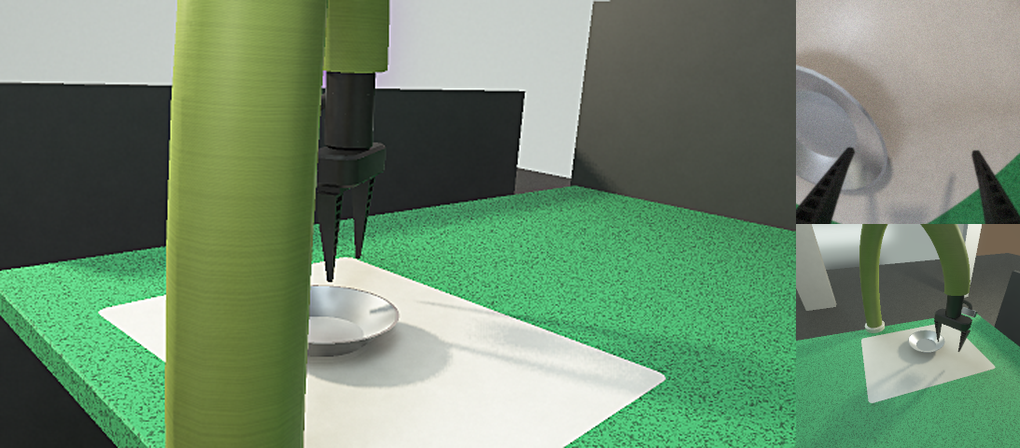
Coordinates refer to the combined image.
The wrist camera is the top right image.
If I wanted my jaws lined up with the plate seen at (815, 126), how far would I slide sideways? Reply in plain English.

The lateral move that lines the hand up with the plate seen at (815, 126) is 9.3 centimetres left.

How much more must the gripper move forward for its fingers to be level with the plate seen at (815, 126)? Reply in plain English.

The gripper's remaining advance to be level with the plate seen at (815, 126) is 3.2 centimetres.

